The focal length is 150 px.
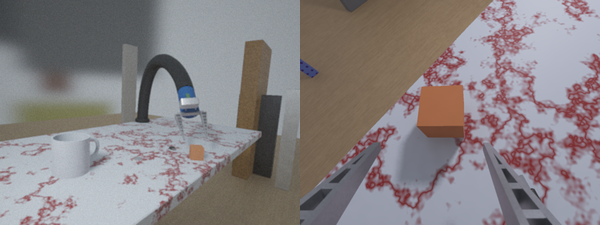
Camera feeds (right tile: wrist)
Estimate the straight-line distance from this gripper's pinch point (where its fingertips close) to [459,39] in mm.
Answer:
161

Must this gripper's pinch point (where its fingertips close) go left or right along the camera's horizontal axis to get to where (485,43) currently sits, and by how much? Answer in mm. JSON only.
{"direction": "right", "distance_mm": 58}

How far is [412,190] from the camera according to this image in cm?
13.7

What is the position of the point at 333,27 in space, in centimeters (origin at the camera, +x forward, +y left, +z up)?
(137.3, 105.6, 77.0)

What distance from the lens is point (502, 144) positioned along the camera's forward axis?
14.4 cm

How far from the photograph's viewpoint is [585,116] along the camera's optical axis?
146 millimetres

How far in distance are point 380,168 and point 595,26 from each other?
301 millimetres

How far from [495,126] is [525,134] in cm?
3.0

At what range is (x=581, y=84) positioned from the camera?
0.16m

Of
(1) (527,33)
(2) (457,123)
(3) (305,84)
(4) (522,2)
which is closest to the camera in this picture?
(2) (457,123)

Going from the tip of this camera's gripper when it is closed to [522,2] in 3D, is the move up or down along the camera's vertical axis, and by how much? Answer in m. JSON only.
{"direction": "up", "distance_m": 0.182}

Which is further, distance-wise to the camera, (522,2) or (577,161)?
(522,2)

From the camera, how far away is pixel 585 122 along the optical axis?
5.65 inches

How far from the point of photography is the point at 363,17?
4.543ft

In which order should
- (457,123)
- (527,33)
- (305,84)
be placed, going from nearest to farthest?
(457,123)
(527,33)
(305,84)

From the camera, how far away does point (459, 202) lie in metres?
0.13

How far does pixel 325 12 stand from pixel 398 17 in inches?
31.64

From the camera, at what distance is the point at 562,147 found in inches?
5.39

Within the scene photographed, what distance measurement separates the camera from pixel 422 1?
1.38m

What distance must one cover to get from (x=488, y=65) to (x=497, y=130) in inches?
3.22

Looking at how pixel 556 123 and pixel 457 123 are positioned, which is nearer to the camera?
pixel 457 123

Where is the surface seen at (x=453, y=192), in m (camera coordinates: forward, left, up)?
(0.133, -0.004, -0.070)

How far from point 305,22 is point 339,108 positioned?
45.85 inches

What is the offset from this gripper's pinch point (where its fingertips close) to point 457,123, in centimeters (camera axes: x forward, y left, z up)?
(1.8, -1.8, 1.3)

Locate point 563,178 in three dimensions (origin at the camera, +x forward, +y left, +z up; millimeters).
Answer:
(127, -96, -56)

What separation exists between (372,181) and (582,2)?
1.118 feet

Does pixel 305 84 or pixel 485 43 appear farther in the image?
pixel 305 84
